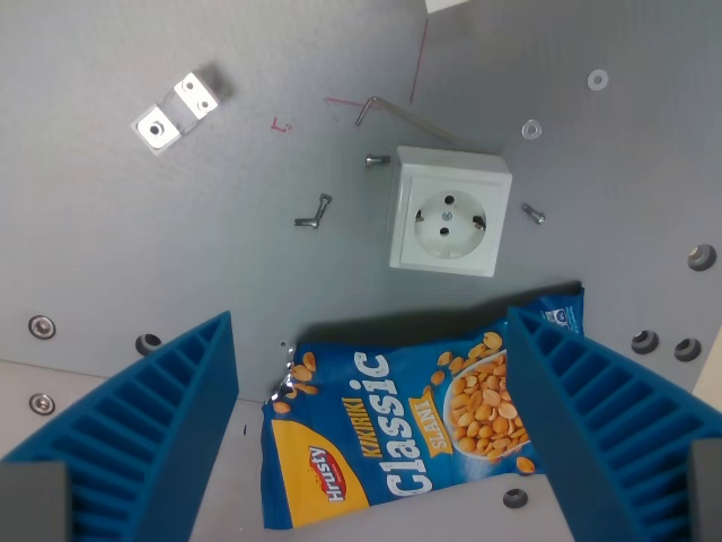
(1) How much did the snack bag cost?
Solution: The photo doesn't show what it cost, so I can't tell.
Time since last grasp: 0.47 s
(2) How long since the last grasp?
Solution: 0.47 s
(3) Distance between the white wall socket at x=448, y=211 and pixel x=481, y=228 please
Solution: 0.7 inches
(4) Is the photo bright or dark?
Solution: Fairly bright
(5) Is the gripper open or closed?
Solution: The gripper is open, with a wide gap between its fingers.
